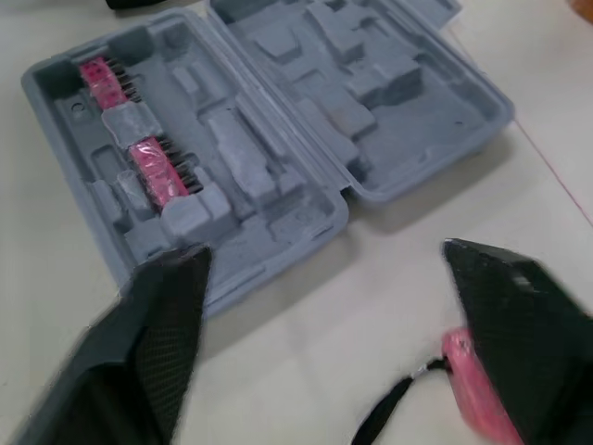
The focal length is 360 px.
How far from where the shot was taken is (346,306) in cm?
19.5

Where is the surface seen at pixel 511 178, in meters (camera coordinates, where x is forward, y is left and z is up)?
(0.231, -0.136, 0.028)

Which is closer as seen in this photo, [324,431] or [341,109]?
[324,431]

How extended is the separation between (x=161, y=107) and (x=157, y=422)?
0.215 m

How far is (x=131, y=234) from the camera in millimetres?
198

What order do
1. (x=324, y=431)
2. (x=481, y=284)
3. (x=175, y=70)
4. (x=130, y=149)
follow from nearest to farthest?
(x=481, y=284) < (x=324, y=431) < (x=130, y=149) < (x=175, y=70)

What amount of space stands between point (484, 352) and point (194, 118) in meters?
0.210

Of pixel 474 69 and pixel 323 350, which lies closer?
pixel 323 350

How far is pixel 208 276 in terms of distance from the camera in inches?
3.80

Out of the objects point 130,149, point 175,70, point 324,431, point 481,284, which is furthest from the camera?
point 175,70

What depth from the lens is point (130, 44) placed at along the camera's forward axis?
0.819 ft

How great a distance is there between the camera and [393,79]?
0.795 ft

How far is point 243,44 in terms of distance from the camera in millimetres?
267

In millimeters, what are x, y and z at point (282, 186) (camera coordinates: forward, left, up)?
(212, 10, 20)

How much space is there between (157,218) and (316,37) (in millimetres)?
176

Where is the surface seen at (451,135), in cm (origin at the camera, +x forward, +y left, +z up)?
(23.4, -9.9, 5.6)

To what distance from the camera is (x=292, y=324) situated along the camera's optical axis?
0.624 ft

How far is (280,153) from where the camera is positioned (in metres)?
0.217

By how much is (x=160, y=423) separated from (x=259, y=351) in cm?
12.4

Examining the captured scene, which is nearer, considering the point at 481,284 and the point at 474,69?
the point at 481,284

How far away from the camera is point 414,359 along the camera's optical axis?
0.605 feet

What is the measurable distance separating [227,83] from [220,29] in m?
0.048

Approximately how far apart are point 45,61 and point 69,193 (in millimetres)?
93
